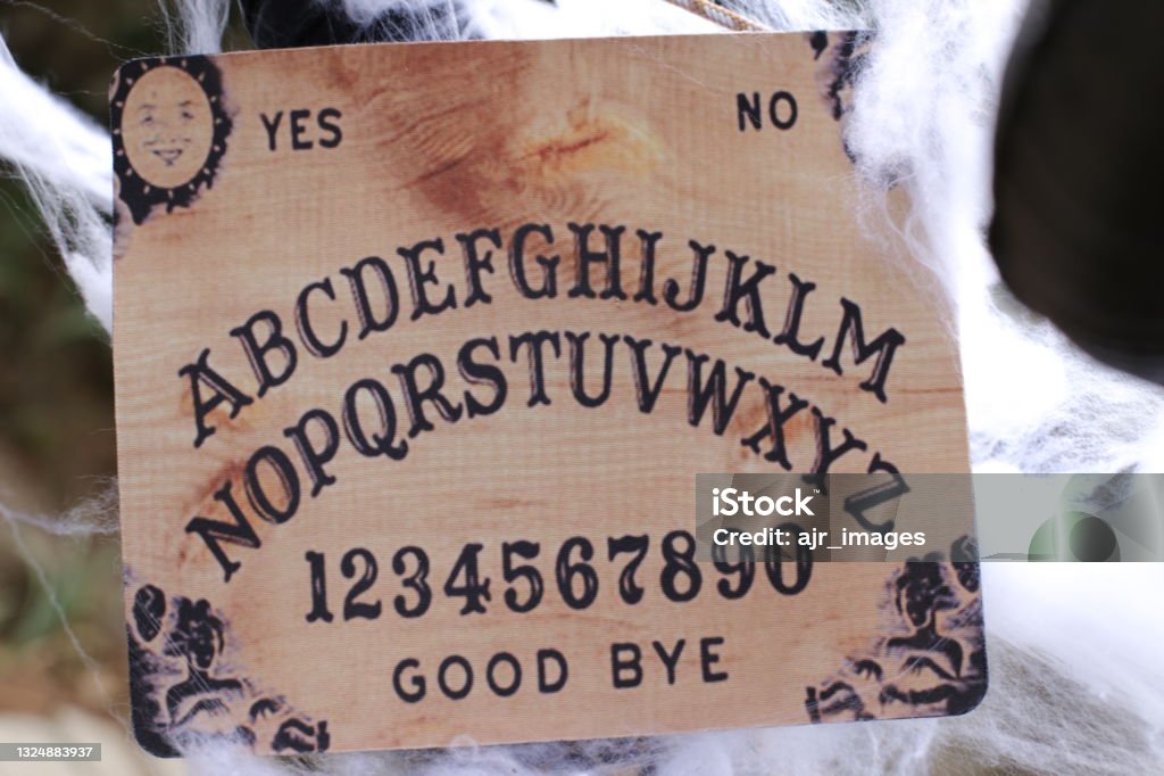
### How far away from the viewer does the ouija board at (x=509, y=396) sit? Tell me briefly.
The depth is 17.7 inches.

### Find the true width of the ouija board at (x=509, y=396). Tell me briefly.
Best guess: 9.3 inches.

